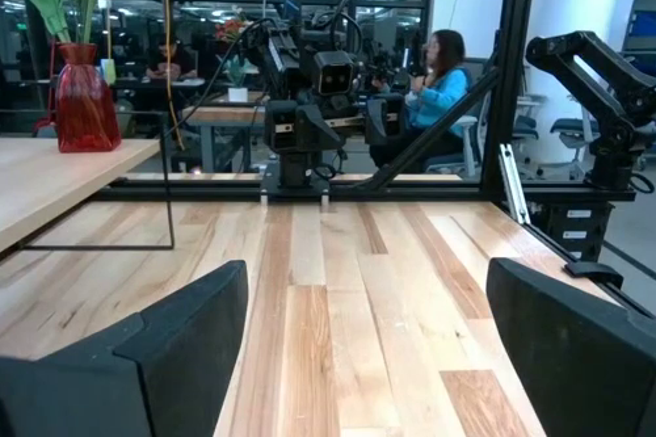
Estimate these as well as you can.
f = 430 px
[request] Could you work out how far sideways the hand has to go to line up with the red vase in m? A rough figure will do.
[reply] 0.27 left
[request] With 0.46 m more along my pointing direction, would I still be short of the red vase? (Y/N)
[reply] N
